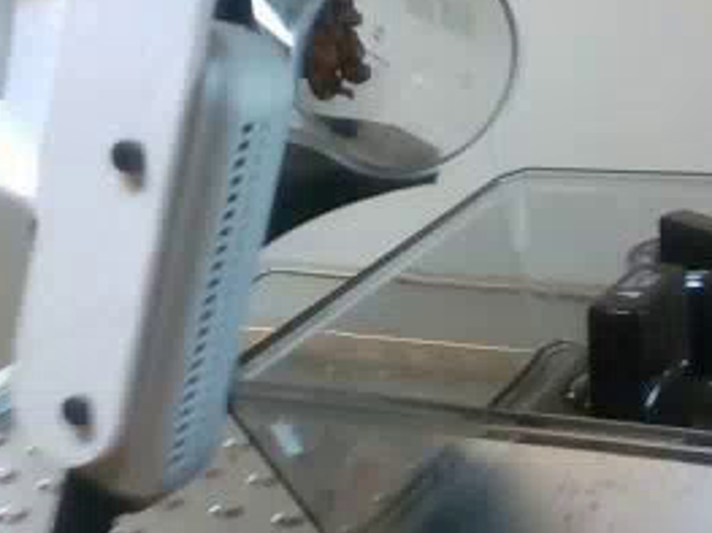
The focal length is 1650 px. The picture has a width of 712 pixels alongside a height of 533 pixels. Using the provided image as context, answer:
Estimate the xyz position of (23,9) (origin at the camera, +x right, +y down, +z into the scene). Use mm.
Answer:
(-62, -47, 307)

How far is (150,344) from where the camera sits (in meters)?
0.266

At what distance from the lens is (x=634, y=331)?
1.182 feet

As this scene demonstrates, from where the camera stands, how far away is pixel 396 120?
39.7 cm

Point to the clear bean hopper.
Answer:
(664, 377)

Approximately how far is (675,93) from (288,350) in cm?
85.2

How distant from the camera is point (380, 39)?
39.4 centimetres

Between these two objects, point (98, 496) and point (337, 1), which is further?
point (337, 1)

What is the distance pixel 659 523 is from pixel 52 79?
0.448ft

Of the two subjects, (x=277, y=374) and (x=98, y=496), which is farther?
(x=277, y=374)

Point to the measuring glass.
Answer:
(412,55)

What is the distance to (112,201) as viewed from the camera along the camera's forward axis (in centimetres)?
26.8

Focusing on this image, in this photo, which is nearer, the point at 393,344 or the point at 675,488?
the point at 675,488

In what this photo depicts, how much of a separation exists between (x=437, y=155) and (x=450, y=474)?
0.097 m

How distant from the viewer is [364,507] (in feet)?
1.117

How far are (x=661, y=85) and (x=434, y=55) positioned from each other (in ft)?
2.583

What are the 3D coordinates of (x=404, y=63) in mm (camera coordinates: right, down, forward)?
(12, -48, 396)

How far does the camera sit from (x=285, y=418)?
1.107 feet

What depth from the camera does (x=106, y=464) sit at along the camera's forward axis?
276 millimetres
